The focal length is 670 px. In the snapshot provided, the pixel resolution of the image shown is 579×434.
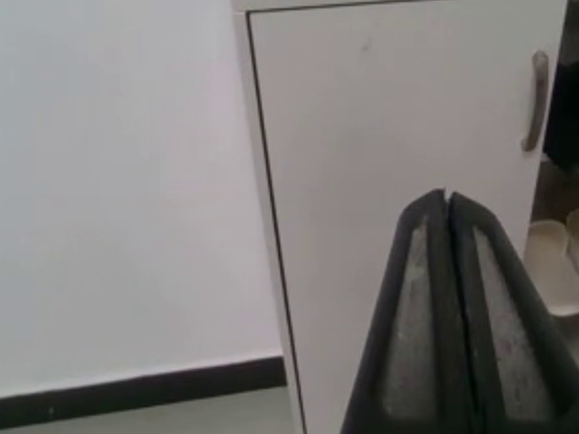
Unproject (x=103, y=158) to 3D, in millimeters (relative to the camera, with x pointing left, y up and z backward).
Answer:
(214, 68, -839)

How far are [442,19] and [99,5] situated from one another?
40.1 centimetres

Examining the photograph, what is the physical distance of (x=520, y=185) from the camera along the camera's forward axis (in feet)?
1.892

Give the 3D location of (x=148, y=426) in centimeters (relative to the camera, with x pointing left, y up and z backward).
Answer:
(21.5, -32.8, -108.3)

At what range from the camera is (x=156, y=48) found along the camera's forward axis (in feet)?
2.500

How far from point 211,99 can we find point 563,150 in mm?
399

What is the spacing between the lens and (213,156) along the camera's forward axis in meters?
0.848

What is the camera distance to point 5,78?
0.773 m

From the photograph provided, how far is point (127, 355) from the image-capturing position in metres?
1.049

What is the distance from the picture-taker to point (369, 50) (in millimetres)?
484

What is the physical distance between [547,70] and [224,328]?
0.671 meters

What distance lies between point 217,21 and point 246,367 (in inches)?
21.95

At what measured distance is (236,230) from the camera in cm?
92.2

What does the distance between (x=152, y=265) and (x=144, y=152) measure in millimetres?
178

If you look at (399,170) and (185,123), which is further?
(185,123)

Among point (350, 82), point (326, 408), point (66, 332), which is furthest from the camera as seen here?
point (66, 332)

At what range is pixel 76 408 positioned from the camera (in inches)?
43.11

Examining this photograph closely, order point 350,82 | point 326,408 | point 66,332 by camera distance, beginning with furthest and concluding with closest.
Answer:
point 66,332 > point 326,408 > point 350,82

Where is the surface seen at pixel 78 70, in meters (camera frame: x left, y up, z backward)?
(0.221, 0.157, -0.773)

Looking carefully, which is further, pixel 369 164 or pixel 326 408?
pixel 326 408

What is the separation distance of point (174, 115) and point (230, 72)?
8.6cm

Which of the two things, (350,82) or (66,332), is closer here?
(350,82)

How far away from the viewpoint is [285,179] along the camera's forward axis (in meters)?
0.539
